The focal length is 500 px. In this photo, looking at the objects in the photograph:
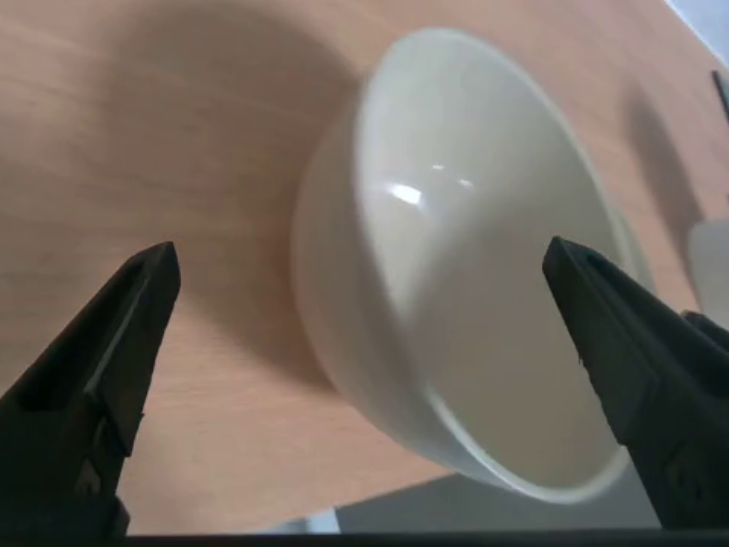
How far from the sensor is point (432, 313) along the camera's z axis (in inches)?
8.06

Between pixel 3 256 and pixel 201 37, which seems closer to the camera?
pixel 3 256

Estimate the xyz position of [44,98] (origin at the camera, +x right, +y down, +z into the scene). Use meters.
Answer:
(-0.087, -0.048, 0.129)

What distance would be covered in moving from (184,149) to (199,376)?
0.235 feet

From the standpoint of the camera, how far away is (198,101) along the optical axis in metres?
0.164

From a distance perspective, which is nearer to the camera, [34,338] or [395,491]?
[34,338]

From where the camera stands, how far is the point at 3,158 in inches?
4.58

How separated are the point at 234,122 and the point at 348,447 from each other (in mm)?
116

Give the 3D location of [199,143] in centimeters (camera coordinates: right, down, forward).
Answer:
(-5.4, -4.2, 15.8)

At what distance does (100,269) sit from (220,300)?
1.35 inches

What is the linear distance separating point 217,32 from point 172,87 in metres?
0.037

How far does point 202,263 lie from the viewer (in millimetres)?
144

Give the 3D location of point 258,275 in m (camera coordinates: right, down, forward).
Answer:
(-0.034, 0.001, 0.157)

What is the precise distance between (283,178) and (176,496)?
109 mm

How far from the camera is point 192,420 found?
127 millimetres

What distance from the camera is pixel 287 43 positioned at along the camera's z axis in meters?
0.205

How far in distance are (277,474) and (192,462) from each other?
0.026m

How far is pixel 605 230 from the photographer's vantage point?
196mm

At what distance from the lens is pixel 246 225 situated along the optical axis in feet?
0.524

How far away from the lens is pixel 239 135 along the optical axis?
0.170 metres
